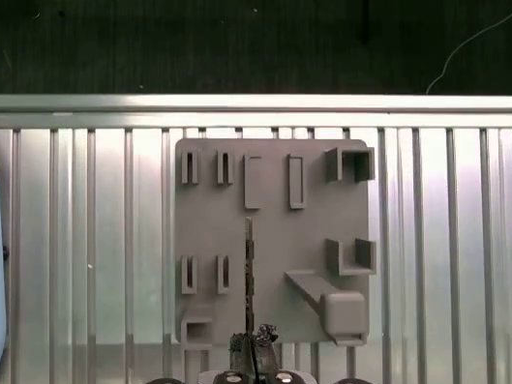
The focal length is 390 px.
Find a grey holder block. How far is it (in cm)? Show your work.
Pixel: (346, 162)
Edge pixels: (326, 164), (374, 164)
Size in the image = 374 - 326 = 48 px
Physical size ≈ 4.7 cm
Distance = focal length · physical size / size in the image = 390 · 4.7 / 48 = 38.2 cm
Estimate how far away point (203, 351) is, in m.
0.41
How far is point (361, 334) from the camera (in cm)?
27.1
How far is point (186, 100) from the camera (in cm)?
41.5
